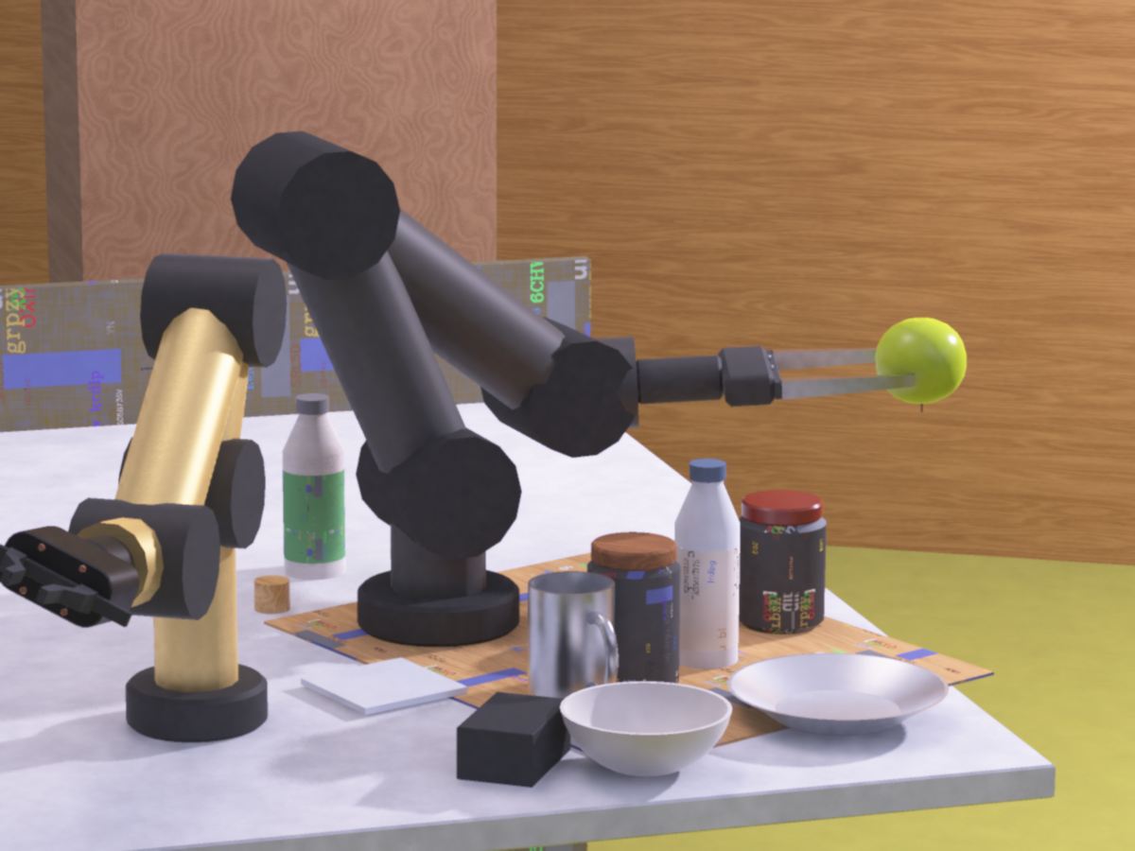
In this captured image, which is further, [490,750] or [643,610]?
[643,610]

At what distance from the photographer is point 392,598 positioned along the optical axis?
120.34 inches

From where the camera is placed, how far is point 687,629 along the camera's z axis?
2979 millimetres

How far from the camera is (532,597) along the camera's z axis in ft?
9.333

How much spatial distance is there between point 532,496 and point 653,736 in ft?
2.915

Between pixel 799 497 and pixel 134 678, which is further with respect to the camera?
pixel 799 497

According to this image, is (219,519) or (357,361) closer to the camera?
(219,519)

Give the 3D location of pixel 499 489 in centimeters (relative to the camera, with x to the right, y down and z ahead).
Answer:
(-5.7, 5.4, 303.3)

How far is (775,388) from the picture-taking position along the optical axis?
318.7 centimetres

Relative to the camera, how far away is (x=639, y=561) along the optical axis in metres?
2.874

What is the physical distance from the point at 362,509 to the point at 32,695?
638mm

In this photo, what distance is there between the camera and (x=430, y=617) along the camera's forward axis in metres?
3.028

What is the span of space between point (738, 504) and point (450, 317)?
109.71 inches

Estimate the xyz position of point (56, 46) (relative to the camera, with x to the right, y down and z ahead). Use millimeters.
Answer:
(-602, -446, 4248)

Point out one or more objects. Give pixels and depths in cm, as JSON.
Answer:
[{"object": "bottle", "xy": [313, 494], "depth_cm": 322.9}, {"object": "jar", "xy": [642, 602], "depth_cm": 287.9}]

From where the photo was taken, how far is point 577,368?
3176 mm

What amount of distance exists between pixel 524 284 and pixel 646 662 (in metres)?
1.087

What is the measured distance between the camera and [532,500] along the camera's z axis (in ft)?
11.566
